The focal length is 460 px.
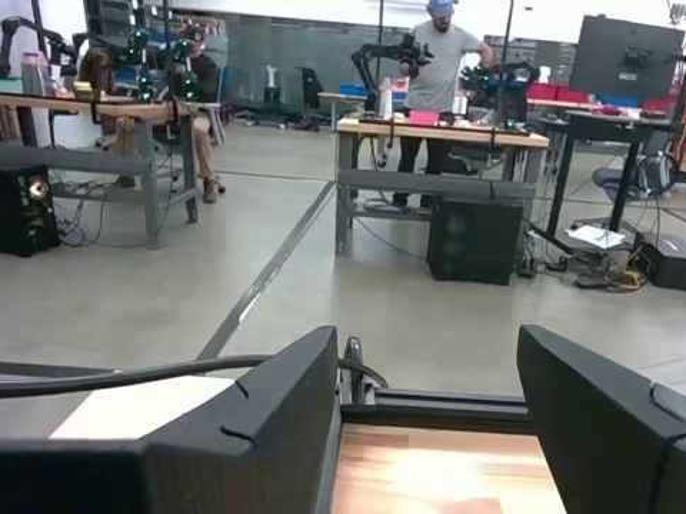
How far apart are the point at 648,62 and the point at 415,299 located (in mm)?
1910

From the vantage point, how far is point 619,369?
76 millimetres

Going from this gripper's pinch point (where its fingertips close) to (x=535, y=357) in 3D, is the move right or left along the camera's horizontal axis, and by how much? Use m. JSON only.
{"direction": "right", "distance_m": 0.019}

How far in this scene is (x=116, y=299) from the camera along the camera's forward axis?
7.494ft

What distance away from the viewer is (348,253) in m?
2.949

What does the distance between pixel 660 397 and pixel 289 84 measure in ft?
17.633

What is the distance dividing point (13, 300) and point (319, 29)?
3831 mm

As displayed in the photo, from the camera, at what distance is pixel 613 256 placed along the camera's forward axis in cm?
298.7

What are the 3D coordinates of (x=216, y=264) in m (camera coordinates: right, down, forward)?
(-0.707, 0.045, 2.706)

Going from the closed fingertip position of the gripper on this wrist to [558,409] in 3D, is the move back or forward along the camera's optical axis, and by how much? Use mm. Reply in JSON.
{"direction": "back", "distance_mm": 25}

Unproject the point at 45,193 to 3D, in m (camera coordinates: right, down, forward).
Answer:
(-1.666, -0.358, 2.769)

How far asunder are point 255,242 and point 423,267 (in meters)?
1.104

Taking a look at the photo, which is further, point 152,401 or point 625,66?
point 625,66

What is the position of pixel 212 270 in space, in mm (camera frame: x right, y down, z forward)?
(-713, 75, 2639)

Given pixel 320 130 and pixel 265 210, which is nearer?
pixel 265 210

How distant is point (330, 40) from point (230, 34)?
106.0 cm

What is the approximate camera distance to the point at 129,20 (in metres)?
3.116

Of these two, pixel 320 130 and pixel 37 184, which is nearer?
pixel 37 184

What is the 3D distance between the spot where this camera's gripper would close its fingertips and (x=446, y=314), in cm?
221.4

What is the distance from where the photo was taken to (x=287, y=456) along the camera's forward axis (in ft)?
0.231

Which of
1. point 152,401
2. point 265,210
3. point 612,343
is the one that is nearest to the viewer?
point 152,401

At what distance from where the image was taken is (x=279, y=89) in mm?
5104

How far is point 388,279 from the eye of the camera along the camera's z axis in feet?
8.612

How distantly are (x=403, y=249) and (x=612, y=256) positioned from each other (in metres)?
1.431

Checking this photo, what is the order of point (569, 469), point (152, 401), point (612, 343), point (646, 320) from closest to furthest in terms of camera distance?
point (569, 469), point (152, 401), point (612, 343), point (646, 320)

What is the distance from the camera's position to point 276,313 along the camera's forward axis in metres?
2.212

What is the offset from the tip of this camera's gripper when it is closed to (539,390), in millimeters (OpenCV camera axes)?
(19, 7, -18)
